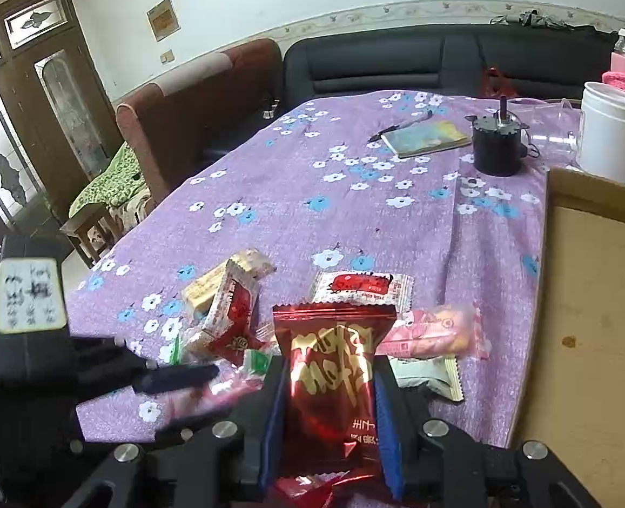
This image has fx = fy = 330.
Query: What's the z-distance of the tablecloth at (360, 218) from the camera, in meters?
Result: 0.319 meters or so.
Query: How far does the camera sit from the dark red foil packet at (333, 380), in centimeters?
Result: It's about 10.6 centimeters away.
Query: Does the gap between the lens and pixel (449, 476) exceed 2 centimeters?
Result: yes
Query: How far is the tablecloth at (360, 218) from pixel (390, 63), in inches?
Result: roughly 50.3 inches
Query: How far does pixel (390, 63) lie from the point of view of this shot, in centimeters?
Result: Somewhere near 126.4 centimeters.
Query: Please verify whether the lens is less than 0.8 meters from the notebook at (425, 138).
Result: yes
